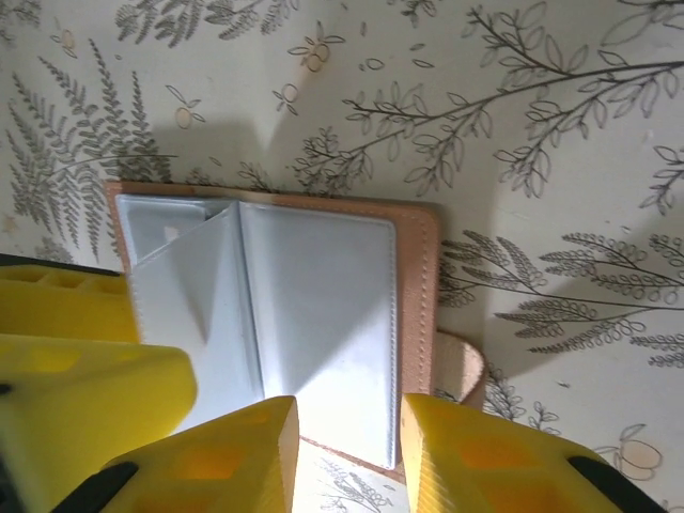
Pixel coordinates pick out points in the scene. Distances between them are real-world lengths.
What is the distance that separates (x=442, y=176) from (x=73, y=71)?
0.572 ft

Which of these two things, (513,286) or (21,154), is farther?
(21,154)

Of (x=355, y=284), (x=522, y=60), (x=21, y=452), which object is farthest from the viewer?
(x=355, y=284)

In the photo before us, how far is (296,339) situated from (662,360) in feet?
0.38

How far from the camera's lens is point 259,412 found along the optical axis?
0.267ft

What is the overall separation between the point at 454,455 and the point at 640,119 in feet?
0.27

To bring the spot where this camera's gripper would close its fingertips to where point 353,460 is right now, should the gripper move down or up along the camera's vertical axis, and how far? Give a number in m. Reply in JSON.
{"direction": "down", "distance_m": 0.050}

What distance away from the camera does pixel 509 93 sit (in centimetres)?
10.2

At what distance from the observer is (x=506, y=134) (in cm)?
10.6

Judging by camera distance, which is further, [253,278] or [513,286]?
[253,278]

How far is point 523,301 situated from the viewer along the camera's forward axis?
0.384 ft

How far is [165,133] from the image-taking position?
0.551 ft

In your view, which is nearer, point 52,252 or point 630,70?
point 630,70

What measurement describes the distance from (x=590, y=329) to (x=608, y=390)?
0.02 meters

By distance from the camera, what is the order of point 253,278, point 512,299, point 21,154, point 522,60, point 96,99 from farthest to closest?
point 21,154, point 96,99, point 253,278, point 512,299, point 522,60

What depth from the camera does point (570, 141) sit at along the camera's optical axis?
0.10m

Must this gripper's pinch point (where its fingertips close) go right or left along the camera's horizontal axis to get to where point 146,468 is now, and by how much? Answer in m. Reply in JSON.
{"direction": "left", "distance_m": 0.031}

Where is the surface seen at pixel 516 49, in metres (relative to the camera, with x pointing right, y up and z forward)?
(0.041, 0.049, 0.098)

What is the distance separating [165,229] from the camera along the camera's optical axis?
17.6 centimetres

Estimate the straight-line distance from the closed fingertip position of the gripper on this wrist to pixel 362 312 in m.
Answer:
0.05

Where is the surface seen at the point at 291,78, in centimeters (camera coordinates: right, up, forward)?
(-1.7, 5.6, 13.1)

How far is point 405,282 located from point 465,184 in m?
0.04

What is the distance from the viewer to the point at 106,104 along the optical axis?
180 millimetres

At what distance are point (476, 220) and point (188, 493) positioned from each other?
93 millimetres

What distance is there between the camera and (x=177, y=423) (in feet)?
0.33

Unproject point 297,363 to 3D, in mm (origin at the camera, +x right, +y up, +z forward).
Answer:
(-19, -43, 167)

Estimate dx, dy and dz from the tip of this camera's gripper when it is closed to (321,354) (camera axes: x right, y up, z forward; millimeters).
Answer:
(-10, -2, 65)
